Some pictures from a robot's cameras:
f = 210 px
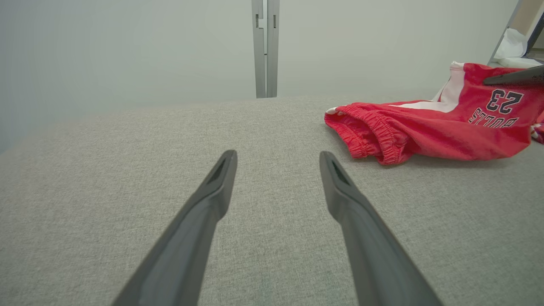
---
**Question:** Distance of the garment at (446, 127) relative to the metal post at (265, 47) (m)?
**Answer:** That's roughly 0.574 m.

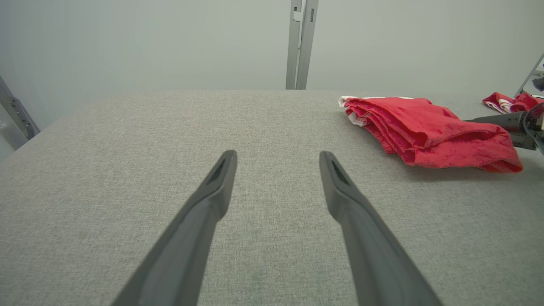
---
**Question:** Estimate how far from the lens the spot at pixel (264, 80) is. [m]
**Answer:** Roughly 0.747 m from the viewpoint.

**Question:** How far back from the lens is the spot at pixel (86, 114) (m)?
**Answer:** About 0.355 m.

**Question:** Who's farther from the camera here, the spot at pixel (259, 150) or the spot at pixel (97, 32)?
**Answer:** The spot at pixel (97, 32) is the farther one.

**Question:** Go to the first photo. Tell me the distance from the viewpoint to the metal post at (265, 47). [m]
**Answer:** Its depth is about 0.670 m.

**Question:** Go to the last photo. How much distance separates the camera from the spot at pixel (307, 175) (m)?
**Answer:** I'd estimate 0.236 m.

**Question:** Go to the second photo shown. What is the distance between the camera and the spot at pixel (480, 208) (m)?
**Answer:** It's roughly 0.209 m from the lens.

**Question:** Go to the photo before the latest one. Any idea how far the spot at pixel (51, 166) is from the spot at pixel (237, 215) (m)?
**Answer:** Straight line: 0.271 m.

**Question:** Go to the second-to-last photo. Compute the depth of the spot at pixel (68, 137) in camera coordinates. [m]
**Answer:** I'd estimate 0.319 m.

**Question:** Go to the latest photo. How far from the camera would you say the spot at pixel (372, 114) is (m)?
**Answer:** About 0.266 m from the camera.

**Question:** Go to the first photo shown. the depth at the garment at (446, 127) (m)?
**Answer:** It's 0.233 m away.

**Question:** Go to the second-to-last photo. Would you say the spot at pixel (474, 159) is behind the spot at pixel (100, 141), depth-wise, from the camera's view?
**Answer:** no

